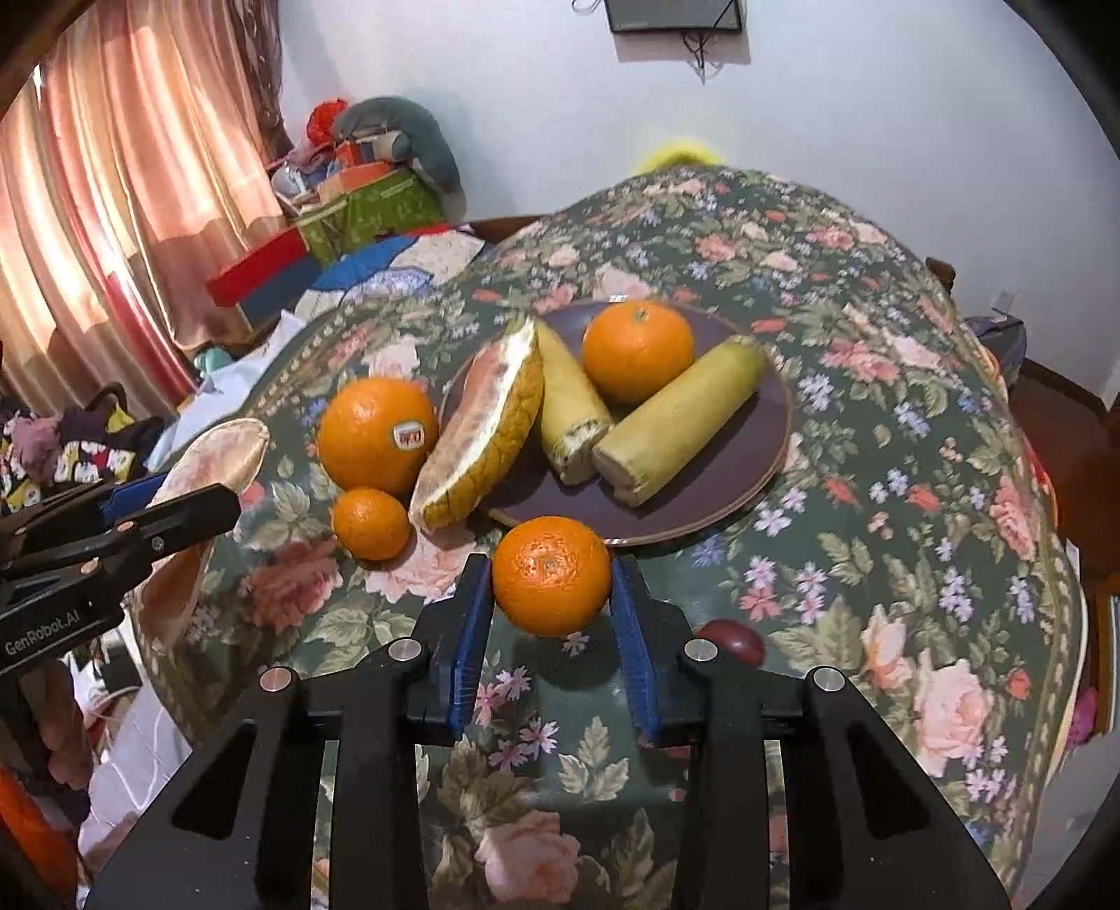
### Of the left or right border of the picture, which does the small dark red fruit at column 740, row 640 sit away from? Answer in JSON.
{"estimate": "left"}

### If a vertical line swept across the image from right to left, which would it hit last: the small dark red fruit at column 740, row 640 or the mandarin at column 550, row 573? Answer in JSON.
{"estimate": "the mandarin"}

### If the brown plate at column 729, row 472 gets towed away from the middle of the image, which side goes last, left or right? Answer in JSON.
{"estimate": "left"}

